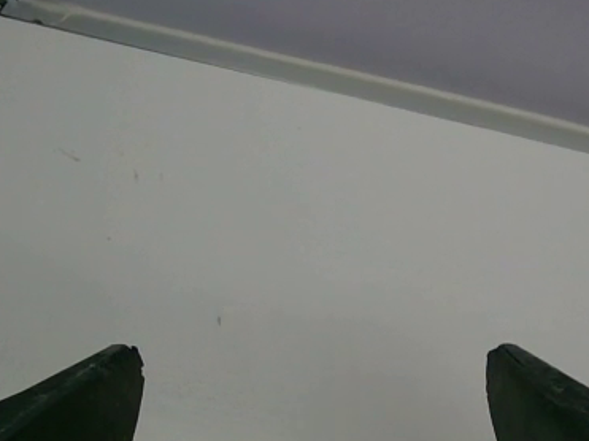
what is distance between pixel (470,35) and pixel (556,237)
(1) 18.9cm
(2) 11.0cm
1
Camera-to-pixel (142,149) range?
(1) 52.5cm
(2) 83.8cm
(3) 33.0cm
(4) 133.6cm
1
What is the depth value of pixel (111,321)?
(1) 89.0cm
(2) 180.8cm
(3) 367.5cm
(4) 43.8cm
4
